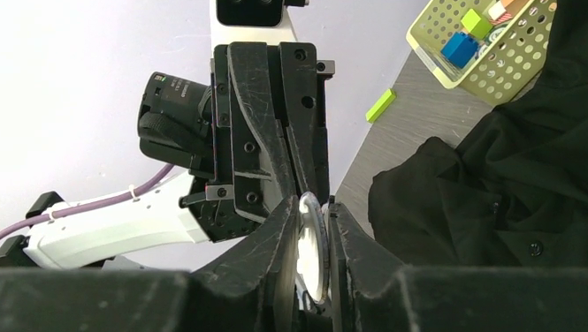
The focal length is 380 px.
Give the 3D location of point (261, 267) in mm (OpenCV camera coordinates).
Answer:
(-7, 22, 84)

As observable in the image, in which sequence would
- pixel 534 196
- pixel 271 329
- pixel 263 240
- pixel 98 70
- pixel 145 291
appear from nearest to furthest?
pixel 145 291 < pixel 271 329 < pixel 263 240 < pixel 534 196 < pixel 98 70

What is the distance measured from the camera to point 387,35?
2.617 ft

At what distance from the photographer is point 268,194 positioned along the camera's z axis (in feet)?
0.695

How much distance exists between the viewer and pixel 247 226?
1.148 feet

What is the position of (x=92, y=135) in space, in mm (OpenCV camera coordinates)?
(-363, -55, 714)

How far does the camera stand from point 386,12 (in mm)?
786

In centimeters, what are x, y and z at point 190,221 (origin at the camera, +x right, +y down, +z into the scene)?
(-9.4, 5.1, 35.9)

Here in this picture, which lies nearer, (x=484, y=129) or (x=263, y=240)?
(x=263, y=240)

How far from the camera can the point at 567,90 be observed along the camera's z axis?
1.175ft

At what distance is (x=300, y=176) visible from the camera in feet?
0.582

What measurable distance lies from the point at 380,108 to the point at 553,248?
1.553 feet

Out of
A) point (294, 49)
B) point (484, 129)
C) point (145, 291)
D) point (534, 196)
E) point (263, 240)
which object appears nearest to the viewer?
point (145, 291)

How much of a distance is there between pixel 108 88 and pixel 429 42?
0.560 metres

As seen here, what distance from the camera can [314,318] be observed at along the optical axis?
56.1 cm

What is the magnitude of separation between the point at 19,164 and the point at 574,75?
837 millimetres

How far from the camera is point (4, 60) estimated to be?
658 millimetres

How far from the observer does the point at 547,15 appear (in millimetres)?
392

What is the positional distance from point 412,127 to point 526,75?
0.213 metres

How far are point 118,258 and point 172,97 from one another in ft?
0.945

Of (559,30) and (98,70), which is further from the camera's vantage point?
(98,70)

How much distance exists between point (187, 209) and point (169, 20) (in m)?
0.475
